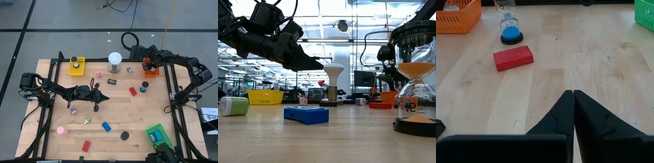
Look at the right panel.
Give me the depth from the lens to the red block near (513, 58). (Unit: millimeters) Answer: The red block near (513, 58) sits about 296 mm away.
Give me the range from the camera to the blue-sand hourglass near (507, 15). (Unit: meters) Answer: About 0.33 m from the camera.
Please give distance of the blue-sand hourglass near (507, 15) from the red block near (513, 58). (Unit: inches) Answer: They're about 4 in apart.
